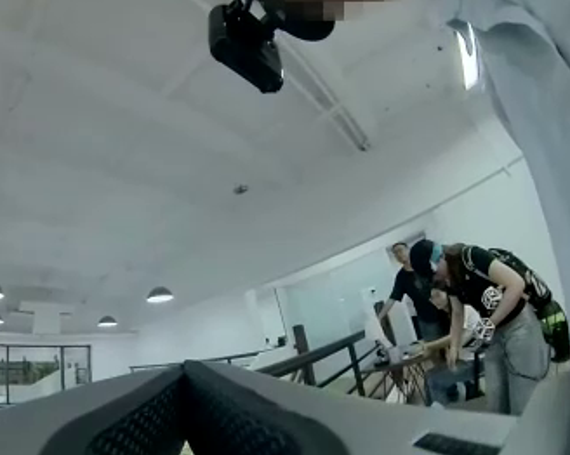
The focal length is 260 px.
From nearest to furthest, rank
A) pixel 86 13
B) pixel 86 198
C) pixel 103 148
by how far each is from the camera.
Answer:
pixel 86 13 < pixel 103 148 < pixel 86 198

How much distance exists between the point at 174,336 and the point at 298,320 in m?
3.065

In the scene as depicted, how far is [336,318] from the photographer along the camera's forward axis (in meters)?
5.738

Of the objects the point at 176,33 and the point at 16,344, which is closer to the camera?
the point at 176,33

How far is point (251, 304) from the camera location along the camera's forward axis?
16.580ft

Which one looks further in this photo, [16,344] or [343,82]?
[16,344]

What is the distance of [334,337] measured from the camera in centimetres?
569.2

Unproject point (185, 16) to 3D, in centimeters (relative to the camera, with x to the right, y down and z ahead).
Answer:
(-68.9, -179.3, 174.0)

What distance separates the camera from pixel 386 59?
2755 millimetres

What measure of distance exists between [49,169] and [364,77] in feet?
13.053

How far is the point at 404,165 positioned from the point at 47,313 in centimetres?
744.4

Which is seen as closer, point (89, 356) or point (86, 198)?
point (86, 198)

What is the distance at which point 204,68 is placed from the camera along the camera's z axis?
2261 millimetres

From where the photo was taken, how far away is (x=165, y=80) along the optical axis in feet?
7.184

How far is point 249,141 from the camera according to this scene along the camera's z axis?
135.83 inches

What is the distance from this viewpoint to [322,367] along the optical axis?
5.042 metres

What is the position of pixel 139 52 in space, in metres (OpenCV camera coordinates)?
(-1.165, -1.603, 1.826)

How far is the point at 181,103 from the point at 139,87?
493 millimetres

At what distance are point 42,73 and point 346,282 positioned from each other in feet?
19.764

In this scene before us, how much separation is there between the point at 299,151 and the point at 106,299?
6.380 meters

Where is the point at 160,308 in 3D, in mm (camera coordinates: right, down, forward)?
(-3067, 2124, 5981)

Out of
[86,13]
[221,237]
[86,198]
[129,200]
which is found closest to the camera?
[86,13]

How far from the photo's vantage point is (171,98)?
7.845ft
